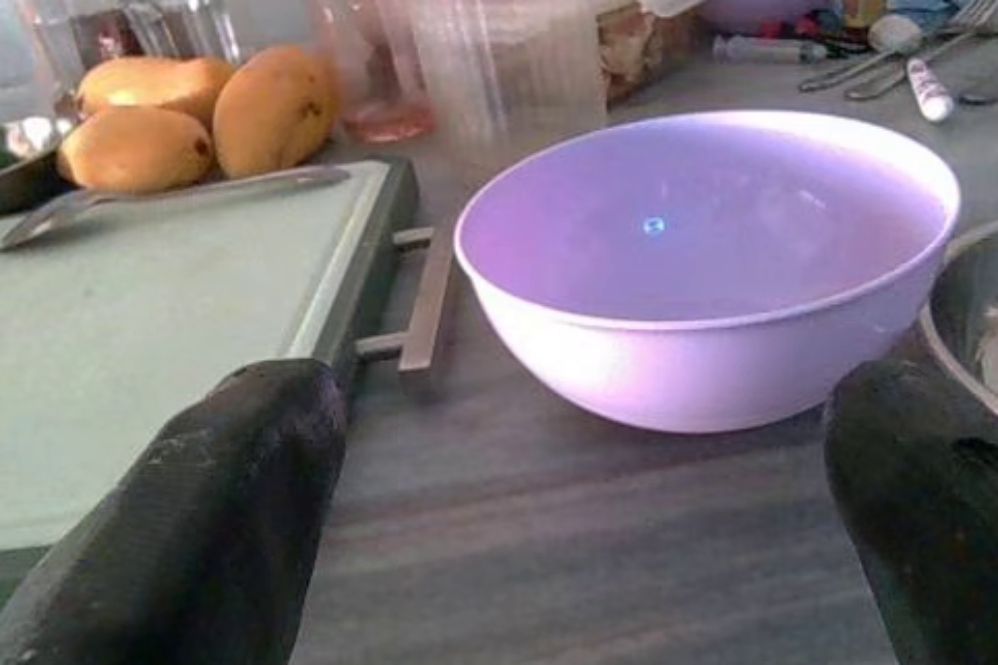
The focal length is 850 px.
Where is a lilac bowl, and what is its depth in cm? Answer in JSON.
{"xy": [705, 257], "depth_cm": 28.5}
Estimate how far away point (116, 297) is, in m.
0.353
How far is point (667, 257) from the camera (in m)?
0.288
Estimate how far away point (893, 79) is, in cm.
46.1
